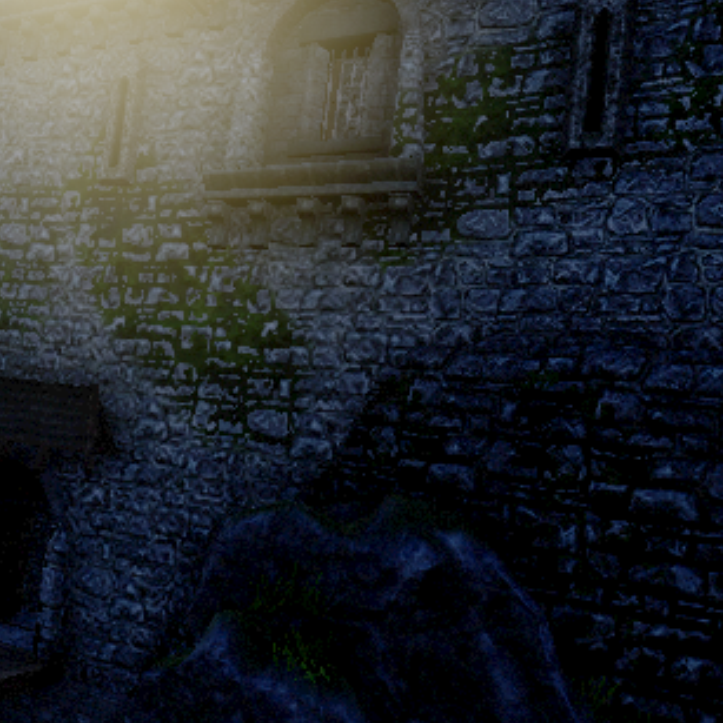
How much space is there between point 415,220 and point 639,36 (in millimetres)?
4240

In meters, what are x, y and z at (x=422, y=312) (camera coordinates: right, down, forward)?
(0.97, -0.79, 12.77)

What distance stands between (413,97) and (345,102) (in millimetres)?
7496

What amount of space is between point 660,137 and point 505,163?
2262mm

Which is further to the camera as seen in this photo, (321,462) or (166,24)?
(166,24)

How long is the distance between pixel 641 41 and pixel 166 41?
29.9 feet

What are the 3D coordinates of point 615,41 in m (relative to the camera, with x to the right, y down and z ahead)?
(3.80, -4.83, 12.19)

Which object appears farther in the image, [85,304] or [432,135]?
[85,304]

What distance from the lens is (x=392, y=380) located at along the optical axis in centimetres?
1271

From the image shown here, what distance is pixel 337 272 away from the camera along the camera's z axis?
13448mm

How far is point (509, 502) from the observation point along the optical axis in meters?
11.3

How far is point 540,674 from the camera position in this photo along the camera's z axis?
31.7 feet

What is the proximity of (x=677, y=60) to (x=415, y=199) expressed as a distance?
4.27 metres

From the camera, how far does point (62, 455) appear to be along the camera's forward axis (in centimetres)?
1509

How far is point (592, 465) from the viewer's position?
1093cm

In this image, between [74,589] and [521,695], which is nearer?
[521,695]

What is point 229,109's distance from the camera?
1482cm

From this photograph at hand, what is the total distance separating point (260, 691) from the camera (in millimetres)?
8602

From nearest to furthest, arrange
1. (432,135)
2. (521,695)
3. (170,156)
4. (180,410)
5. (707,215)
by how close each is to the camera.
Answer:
(521,695)
(707,215)
(432,135)
(180,410)
(170,156)

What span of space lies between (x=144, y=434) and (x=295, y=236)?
4.82 metres

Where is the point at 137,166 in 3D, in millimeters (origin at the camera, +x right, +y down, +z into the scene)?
(-4653, -3997, 15460)

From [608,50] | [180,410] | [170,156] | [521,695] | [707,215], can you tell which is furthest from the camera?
[170,156]

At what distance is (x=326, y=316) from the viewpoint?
1339cm
